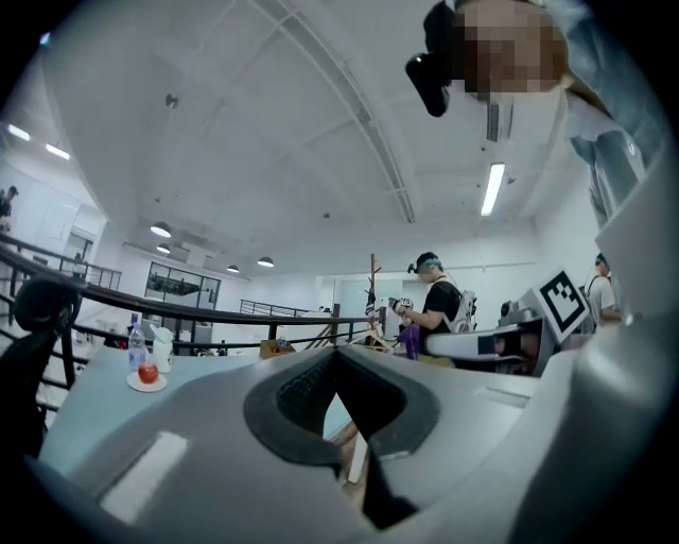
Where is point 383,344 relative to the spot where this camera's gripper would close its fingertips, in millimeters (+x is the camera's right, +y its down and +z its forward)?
(413, 633, 1232)

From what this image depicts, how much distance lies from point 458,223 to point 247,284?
8.275 m

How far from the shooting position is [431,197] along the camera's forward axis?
307.4 cm

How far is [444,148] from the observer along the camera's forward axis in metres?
1.910

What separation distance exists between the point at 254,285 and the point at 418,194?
277.87 inches

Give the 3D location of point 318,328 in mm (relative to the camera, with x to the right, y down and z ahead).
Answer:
(-474, 1563, 4018)

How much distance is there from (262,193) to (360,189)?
2379 mm

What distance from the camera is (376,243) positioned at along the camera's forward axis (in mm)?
4345

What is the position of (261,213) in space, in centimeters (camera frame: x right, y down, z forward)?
(-217.5, -161.5, 424.6)

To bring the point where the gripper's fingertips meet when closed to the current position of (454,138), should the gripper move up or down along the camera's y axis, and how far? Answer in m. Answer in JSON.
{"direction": "up", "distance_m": 2.019}

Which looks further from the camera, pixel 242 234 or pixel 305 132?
pixel 242 234

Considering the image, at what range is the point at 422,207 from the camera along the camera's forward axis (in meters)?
3.468

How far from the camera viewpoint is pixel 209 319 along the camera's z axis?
86.2 cm

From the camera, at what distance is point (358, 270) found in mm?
4503

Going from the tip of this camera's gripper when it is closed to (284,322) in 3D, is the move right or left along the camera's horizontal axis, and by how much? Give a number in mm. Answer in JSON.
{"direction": "left", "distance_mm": 472}

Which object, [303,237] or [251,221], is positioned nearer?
[251,221]

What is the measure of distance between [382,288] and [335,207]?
3.072 meters

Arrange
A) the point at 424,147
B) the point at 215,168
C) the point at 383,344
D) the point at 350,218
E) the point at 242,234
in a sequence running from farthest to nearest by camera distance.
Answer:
the point at 242,234 > the point at 350,218 > the point at 215,168 > the point at 424,147 > the point at 383,344

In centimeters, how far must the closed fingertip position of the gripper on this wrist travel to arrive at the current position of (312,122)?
289.7

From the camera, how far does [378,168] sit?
2.647 metres

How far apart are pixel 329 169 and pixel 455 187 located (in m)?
2.584

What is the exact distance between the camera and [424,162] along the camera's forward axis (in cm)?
227.7

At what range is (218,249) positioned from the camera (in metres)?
5.702

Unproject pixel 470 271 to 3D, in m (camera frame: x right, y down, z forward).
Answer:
(3.038, 0.057, 3.035)

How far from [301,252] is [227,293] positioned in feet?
13.231

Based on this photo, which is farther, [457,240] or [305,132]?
[457,240]

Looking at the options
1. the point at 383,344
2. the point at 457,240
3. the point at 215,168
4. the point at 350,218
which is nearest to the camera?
the point at 383,344
